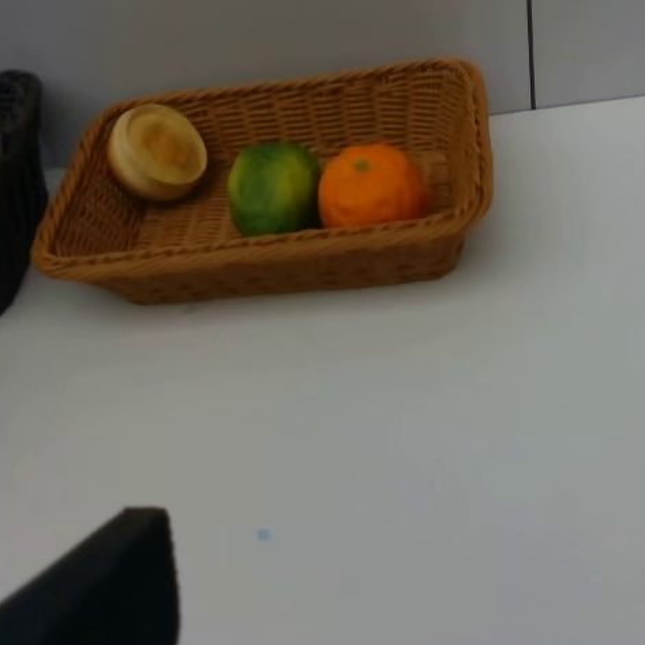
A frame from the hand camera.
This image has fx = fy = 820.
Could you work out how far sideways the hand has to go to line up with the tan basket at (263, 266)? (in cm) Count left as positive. +11
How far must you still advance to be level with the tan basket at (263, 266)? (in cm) 40
